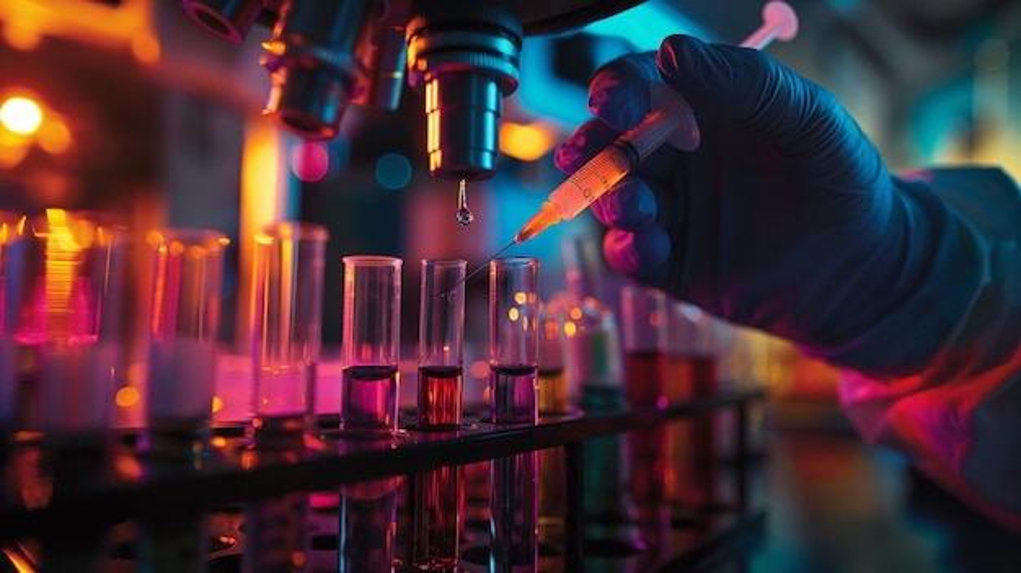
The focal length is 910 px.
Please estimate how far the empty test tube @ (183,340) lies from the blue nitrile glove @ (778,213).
Around 24.0 cm.
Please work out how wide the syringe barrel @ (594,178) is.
1.2 cm
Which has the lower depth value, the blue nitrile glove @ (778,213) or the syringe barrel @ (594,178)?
The closer one is the syringe barrel.
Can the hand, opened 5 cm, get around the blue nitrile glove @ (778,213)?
no
